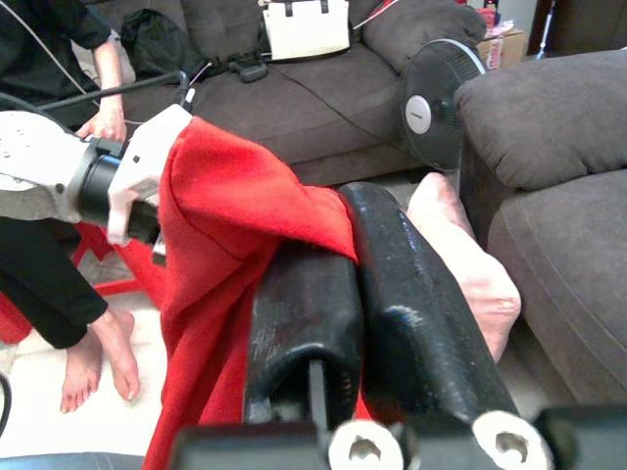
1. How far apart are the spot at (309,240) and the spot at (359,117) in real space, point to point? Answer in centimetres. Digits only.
116.9
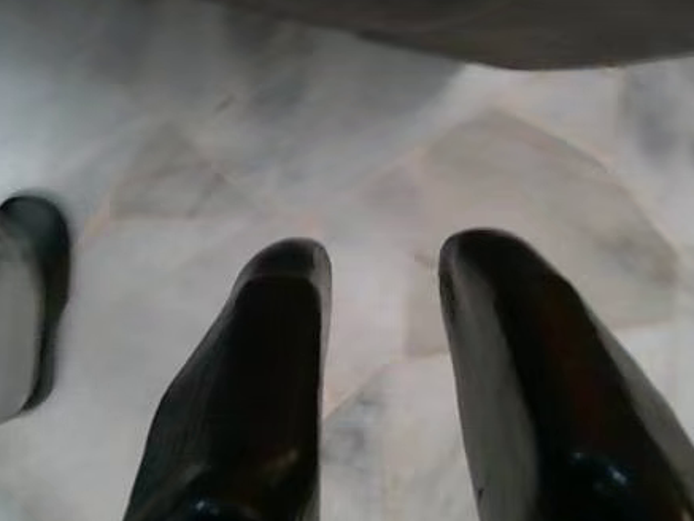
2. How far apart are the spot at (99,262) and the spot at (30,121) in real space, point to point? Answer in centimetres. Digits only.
13.8
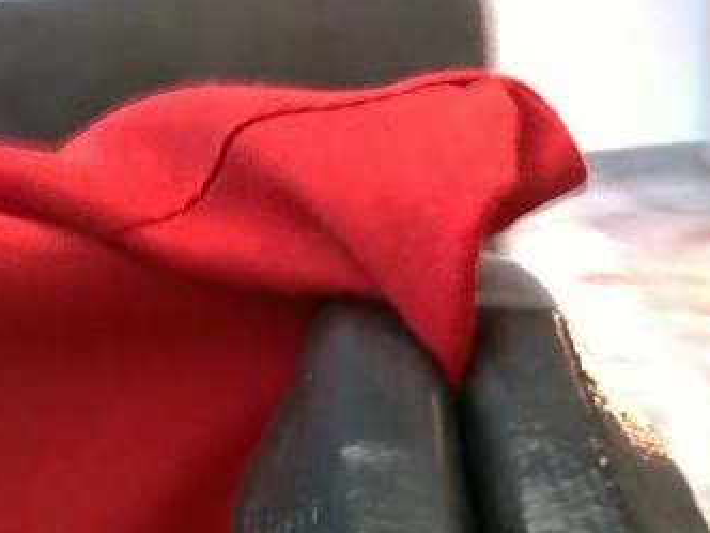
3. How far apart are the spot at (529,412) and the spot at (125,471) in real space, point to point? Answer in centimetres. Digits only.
4.5
